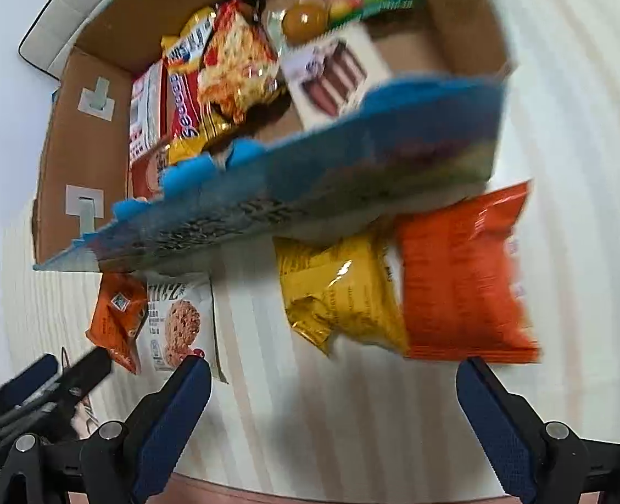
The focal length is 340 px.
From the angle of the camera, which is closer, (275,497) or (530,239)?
(530,239)

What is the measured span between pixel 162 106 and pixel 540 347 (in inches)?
14.51

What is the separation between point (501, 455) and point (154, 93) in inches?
14.80

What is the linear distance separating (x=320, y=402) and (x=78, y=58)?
0.41 m

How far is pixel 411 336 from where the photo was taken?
18.8 cm

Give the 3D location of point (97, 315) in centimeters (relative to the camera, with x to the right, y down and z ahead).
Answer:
(-21.2, 6.1, 28.2)

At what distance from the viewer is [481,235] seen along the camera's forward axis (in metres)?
0.16

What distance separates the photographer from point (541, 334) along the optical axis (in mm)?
167

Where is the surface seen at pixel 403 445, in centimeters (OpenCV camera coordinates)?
(6.3, 13.3, 19.9)

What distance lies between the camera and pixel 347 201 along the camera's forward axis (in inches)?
7.62

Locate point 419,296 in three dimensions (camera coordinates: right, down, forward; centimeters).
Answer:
(6.0, 2.4, 17.8)

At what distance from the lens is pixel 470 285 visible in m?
0.16

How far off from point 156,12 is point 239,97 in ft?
0.55

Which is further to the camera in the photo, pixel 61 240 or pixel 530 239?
pixel 61 240

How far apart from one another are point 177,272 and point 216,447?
0.17m

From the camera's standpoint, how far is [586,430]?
144 millimetres

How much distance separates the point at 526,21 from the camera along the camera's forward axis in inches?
6.69

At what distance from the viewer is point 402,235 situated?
18.8 centimetres

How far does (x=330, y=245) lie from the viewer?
0.699ft

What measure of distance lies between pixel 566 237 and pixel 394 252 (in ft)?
0.37

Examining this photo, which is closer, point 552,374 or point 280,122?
point 552,374
